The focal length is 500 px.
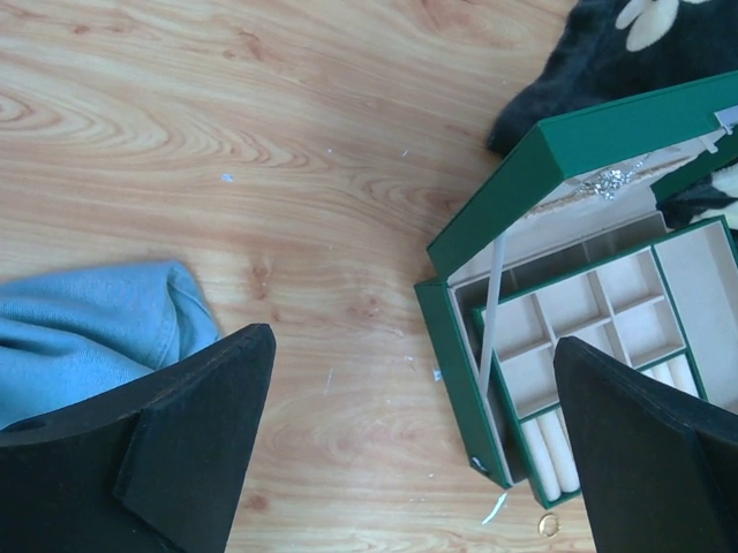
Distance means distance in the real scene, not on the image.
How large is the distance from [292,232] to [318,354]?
99 millimetres

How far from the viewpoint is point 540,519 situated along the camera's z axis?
1.475ft

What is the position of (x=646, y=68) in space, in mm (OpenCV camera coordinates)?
(224, -168, 382)

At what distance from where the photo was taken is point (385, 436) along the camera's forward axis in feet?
1.353

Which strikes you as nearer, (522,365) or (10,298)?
(10,298)

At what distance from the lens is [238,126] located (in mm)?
391

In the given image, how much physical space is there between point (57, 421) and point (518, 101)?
442mm

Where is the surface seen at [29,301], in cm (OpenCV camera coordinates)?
(-20.2, 1.5, 31.5)

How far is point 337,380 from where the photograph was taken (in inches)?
15.89

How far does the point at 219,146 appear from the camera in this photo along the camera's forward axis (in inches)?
15.23

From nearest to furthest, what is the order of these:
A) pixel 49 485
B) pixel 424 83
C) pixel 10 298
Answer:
pixel 49 485 < pixel 10 298 < pixel 424 83

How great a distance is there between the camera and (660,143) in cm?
22.5

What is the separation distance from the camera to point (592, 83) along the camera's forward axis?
421mm

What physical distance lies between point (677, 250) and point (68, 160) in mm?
457

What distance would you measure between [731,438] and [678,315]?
1.157 ft

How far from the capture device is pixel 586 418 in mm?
116

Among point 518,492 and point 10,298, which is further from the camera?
point 518,492

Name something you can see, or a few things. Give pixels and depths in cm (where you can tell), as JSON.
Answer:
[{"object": "small gold ring", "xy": [548, 524]}, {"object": "box", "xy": [457, 375], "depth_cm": 39.1}]
